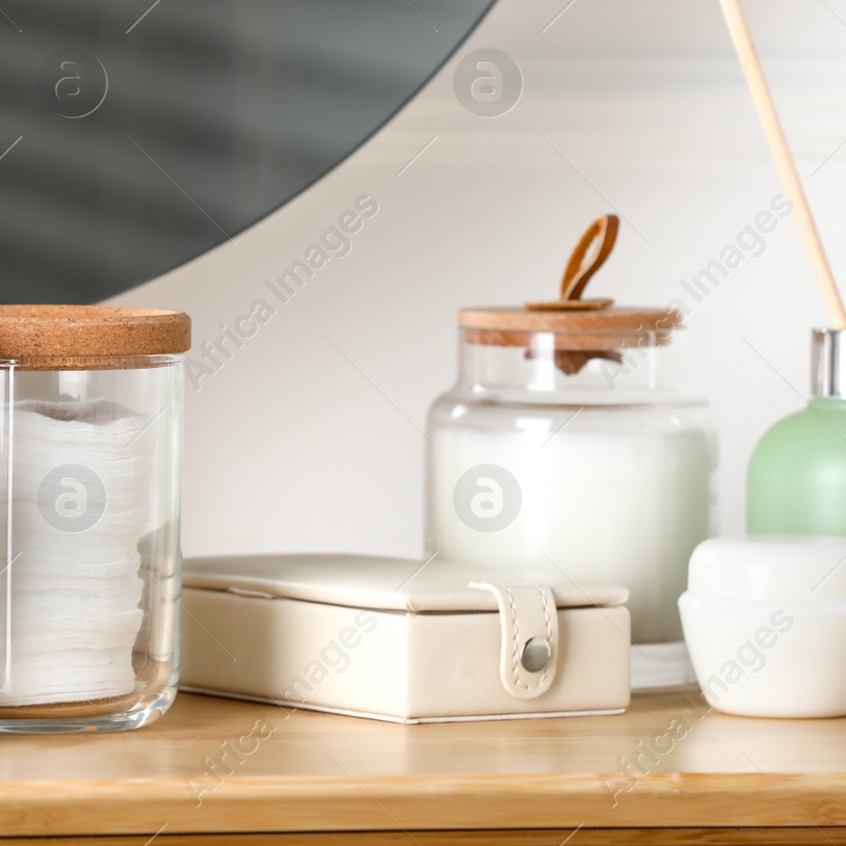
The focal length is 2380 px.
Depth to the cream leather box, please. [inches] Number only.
22.6
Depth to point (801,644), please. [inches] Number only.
23.0
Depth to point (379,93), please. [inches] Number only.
27.6
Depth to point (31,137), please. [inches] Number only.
27.2
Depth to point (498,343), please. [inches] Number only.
25.5
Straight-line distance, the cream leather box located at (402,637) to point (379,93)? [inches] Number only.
7.5
